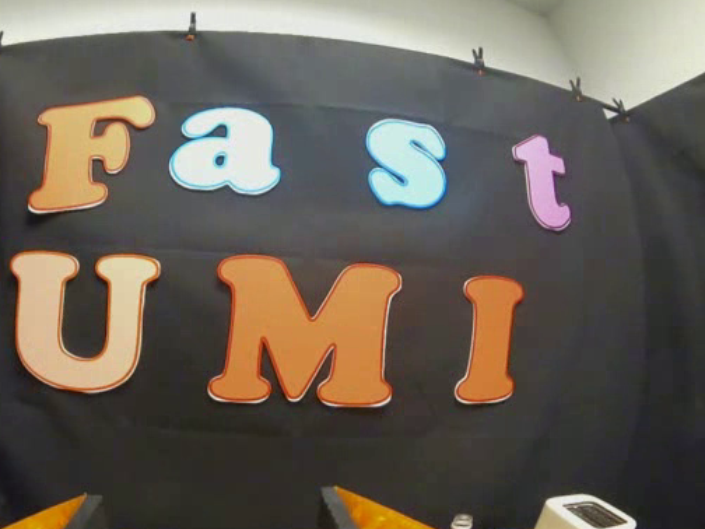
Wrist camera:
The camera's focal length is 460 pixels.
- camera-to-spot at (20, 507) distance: 24.1 inches
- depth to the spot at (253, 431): 29.6 inches
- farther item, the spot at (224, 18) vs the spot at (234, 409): The spot at (224, 18)
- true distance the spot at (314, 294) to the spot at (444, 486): 21.4 inches
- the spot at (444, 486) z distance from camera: 33.1 inches
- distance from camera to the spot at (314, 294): 32.6 inches
